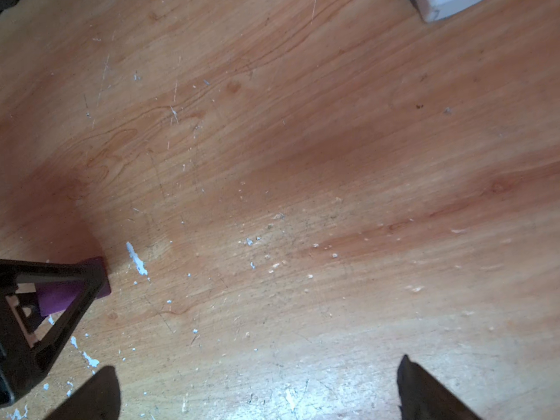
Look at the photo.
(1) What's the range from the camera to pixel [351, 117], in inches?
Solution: Pixel [351, 117] sits about 6.9 inches away.
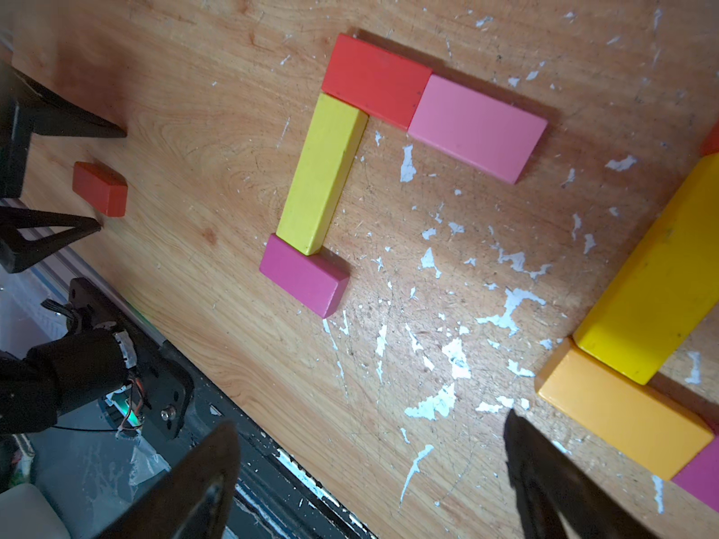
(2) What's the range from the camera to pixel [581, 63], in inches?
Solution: Pixel [581, 63] sits about 5.3 inches away.
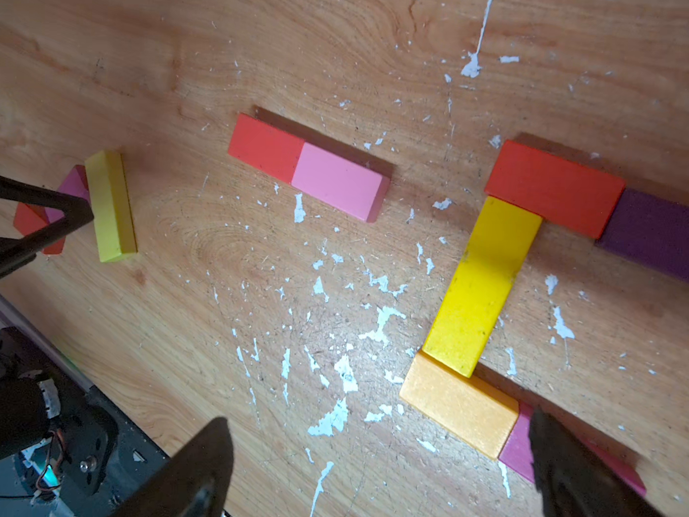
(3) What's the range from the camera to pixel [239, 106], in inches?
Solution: Pixel [239, 106] sits about 10.4 inches away.
